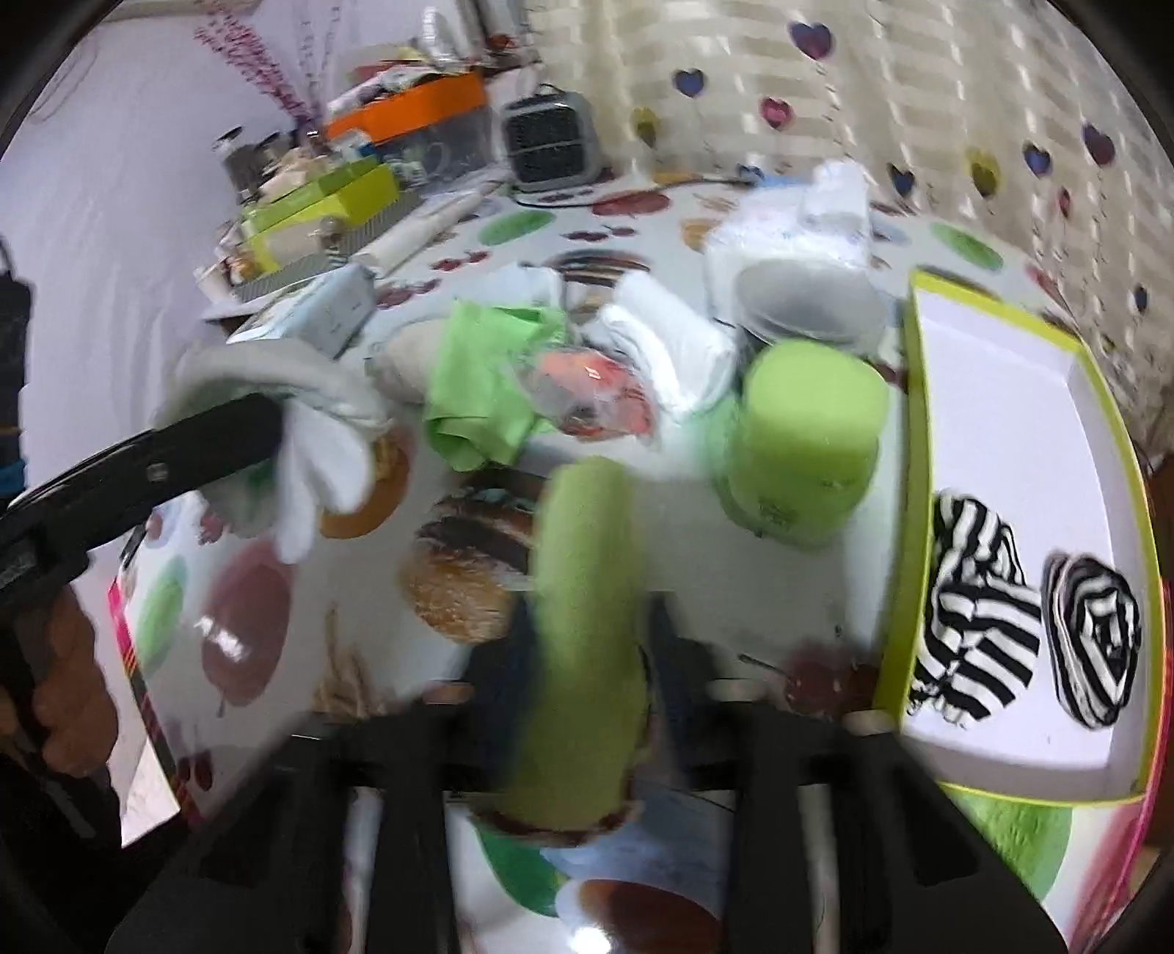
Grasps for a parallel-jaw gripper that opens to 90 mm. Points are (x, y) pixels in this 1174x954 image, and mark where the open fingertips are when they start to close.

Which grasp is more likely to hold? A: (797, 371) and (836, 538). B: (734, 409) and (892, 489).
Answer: B

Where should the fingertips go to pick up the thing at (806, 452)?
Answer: [[711, 421], [900, 483]]

